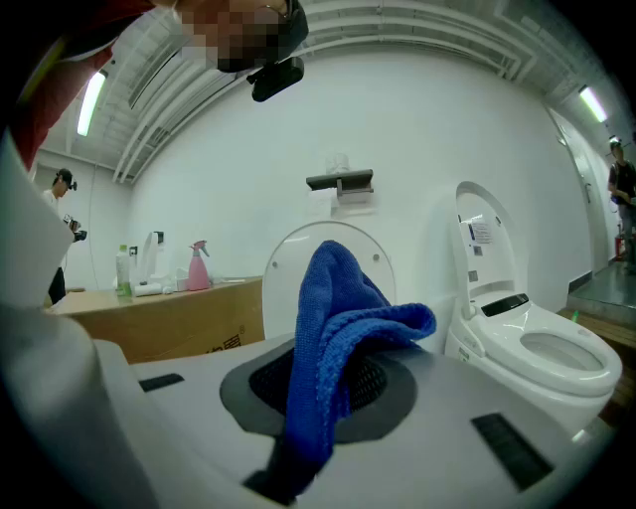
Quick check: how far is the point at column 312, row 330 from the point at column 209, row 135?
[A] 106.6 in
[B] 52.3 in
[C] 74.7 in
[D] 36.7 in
[C] 74.7 in
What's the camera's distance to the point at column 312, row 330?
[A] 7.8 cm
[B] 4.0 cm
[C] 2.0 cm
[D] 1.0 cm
[A] 7.8 cm
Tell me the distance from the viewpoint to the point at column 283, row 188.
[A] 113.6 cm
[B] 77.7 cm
[B] 77.7 cm
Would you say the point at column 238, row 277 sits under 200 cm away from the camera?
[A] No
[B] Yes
[B] Yes
